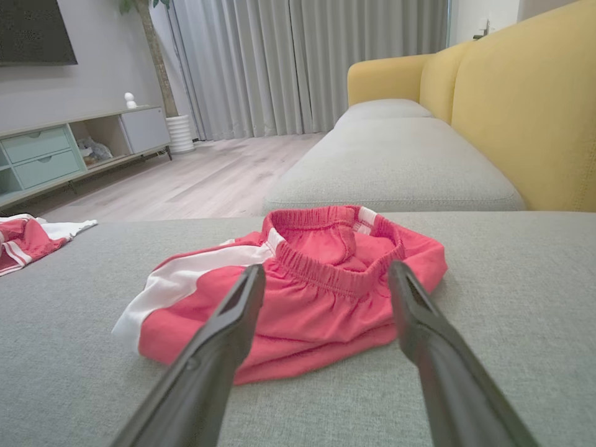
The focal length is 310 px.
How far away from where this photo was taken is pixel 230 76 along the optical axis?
3.732m

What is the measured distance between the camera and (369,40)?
325.7 centimetres

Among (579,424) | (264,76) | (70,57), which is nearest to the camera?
(579,424)

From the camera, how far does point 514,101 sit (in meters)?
0.722

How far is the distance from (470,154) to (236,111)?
3.523m

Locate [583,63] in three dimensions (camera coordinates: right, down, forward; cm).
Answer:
(47.1, -26.7, 47.2)

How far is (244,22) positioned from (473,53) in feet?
9.902

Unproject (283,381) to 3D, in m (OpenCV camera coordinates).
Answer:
(-0.010, 0.105, 0.195)

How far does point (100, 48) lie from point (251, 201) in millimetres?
2213

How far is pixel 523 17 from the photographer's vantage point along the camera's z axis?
53.82 inches

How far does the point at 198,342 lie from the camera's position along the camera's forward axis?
75 mm

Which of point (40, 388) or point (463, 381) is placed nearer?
point (463, 381)

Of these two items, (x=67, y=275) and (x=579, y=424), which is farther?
(x=67, y=275)

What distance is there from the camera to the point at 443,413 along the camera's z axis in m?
0.058

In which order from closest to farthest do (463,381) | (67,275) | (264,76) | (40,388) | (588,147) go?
(463,381) < (40,388) < (67,275) < (588,147) < (264,76)

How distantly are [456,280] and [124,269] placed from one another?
35.7 cm

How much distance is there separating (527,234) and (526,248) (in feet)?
0.135

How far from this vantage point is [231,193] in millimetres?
1912

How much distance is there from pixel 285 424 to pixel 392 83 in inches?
111.91

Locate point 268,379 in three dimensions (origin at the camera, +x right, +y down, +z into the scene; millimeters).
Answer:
(-20, 104, 198)

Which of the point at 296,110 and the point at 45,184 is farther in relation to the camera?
the point at 296,110

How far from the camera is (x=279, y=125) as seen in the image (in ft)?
12.509

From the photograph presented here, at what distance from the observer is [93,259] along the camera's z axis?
1.334 ft
